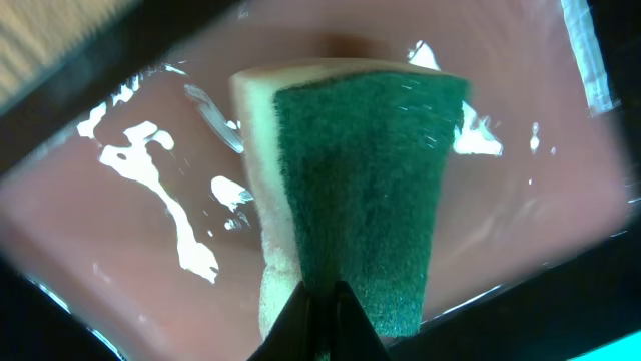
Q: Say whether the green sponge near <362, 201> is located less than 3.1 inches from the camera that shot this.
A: No.
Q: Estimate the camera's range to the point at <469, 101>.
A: 5.0 inches.
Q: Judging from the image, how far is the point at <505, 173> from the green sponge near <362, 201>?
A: 2.7 inches.
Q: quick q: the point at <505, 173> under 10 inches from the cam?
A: Yes.
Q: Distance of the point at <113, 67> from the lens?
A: 4.7 inches.
